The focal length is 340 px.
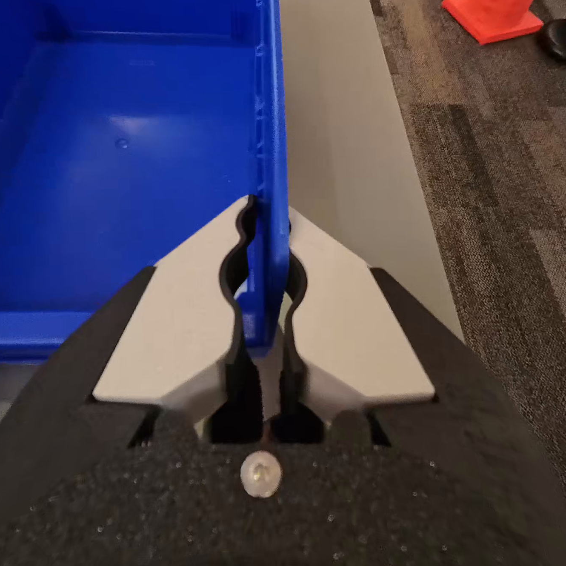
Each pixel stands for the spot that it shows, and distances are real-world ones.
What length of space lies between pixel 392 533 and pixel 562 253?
1.21 metres

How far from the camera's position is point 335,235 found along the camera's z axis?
222 millimetres

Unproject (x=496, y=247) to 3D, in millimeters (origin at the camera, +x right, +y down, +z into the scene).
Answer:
(591, -115, 975)

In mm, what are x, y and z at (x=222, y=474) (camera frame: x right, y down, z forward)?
(-9, 27, 53)

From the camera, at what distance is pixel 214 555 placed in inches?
1.85

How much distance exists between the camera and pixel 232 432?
178 millimetres

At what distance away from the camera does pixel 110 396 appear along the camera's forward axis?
0.217 feet

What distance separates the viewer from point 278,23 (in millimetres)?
139

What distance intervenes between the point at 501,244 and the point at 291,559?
1.12m

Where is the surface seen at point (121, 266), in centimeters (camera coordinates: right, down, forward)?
(-9.7, -1.2, 20.1)

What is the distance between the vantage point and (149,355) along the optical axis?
0.07 m

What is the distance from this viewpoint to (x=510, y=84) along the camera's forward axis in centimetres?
120.5

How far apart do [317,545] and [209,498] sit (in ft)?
0.05

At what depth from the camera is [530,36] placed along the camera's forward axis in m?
1.31

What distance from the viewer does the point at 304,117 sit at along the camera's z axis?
25.5 centimetres
